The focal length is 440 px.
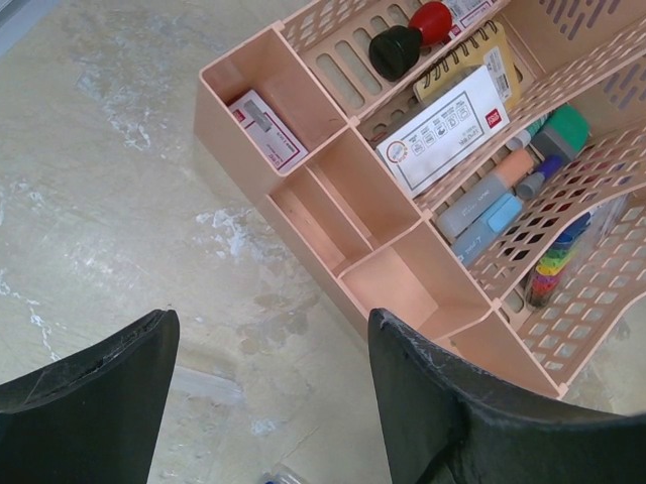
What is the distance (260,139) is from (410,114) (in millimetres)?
123

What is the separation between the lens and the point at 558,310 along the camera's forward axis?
39.6cm

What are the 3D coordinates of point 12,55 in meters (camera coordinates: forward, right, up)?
(0.306, -0.232, 0.139)

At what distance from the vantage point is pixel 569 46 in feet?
1.357

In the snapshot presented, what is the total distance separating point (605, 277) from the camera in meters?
0.391

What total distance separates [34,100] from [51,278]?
134 millimetres

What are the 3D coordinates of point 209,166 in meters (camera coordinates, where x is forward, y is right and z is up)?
(0.343, -0.092, 0.060)

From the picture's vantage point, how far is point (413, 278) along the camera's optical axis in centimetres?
35.8

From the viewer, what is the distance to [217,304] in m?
0.331

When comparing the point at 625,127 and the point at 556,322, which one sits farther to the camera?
the point at 625,127

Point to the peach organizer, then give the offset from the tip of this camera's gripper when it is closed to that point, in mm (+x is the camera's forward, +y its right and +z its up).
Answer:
[334, 217], offset (176, 26, 45)

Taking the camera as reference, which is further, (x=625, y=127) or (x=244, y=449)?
(x=625, y=127)

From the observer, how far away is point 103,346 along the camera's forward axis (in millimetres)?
100

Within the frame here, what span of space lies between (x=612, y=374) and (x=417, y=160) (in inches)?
11.98

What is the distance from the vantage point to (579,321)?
362mm

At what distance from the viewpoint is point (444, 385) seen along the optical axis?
83 mm

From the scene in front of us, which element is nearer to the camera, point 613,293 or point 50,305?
point 50,305

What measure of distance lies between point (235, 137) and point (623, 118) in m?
0.366
